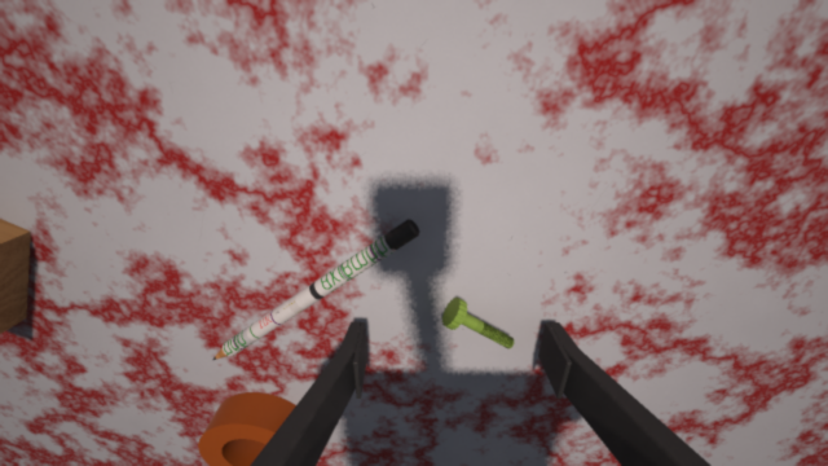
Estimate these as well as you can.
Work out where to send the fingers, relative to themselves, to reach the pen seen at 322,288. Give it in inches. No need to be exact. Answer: left by 2, up by 1, back by 0
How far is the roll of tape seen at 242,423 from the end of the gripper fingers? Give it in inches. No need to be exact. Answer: 5
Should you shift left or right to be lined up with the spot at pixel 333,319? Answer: left
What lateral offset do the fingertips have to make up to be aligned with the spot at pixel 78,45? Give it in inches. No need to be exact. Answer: left by 5
